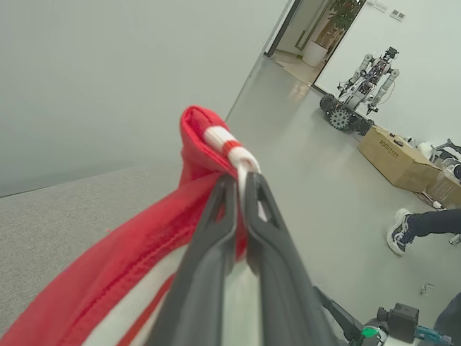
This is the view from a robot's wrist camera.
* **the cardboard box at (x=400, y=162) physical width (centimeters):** 36
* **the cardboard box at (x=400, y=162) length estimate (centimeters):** 79
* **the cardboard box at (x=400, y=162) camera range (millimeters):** 2847
